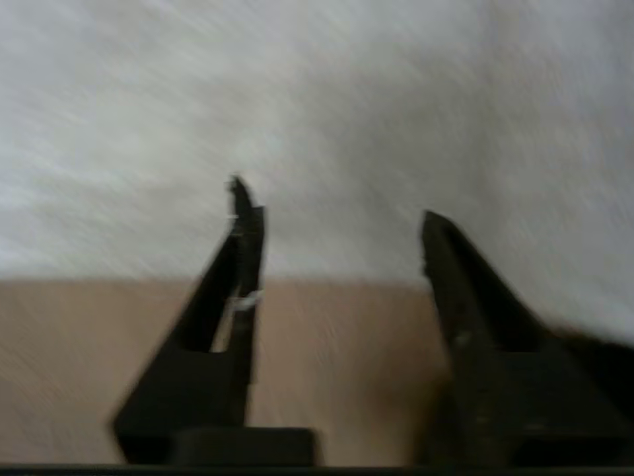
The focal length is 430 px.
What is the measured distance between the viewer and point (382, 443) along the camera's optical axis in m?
0.693

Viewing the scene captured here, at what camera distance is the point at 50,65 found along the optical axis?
305 millimetres

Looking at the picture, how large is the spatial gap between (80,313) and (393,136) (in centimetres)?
40.0

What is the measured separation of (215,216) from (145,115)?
0.348ft

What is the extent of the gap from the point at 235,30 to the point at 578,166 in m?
0.298

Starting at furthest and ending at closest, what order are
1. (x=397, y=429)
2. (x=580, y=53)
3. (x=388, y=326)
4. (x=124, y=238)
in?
(x=397, y=429), (x=388, y=326), (x=124, y=238), (x=580, y=53)

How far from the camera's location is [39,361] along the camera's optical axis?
54.0 cm

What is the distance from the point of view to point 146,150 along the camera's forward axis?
35.0 centimetres

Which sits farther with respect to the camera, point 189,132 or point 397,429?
point 397,429

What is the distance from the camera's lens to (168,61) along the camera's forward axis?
305 millimetres

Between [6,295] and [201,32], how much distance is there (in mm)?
373

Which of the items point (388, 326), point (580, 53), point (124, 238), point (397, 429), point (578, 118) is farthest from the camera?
point (397, 429)

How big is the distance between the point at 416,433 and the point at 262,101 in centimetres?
57.4

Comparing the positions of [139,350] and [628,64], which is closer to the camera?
[628,64]

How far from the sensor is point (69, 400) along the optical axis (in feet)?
1.977

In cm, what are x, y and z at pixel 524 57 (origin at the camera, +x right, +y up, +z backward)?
(14.7, 12.9, -30.8)

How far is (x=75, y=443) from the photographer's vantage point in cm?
68.5

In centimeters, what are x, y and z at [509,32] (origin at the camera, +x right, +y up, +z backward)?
(13.3, 14.2, -29.7)

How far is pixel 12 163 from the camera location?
0.355m

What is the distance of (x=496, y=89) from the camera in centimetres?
32.2

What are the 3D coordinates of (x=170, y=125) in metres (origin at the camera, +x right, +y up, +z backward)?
(-0.116, 0.089, -0.336)

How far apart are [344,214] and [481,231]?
0.434 ft

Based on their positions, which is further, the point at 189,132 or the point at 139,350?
the point at 139,350
